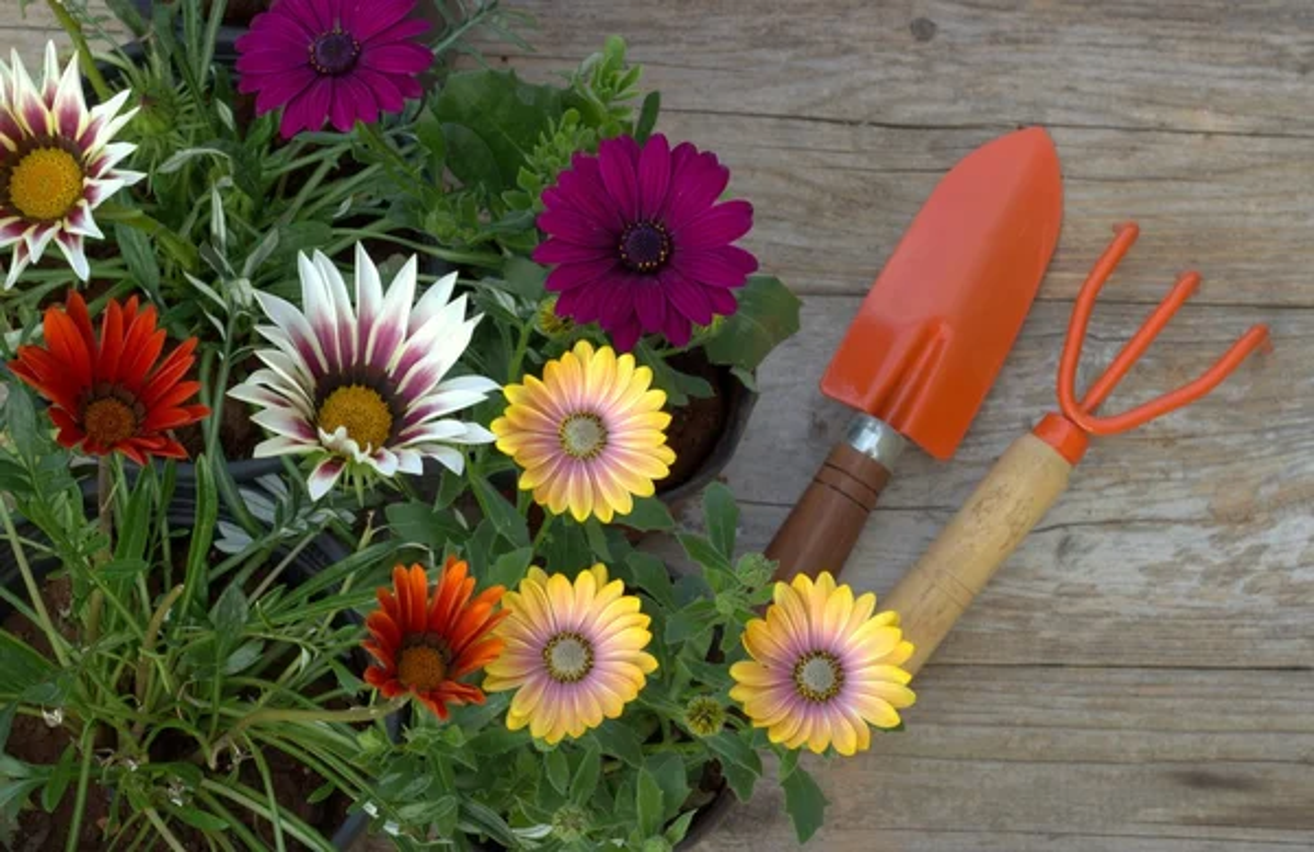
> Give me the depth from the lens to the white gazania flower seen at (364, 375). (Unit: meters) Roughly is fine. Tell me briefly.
Around 0.63 m.
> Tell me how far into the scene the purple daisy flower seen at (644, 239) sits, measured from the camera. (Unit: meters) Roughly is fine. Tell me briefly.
Estimated at 0.66 m.
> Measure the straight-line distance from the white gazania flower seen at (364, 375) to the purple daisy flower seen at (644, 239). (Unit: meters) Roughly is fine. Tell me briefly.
Somewhere around 0.10 m.
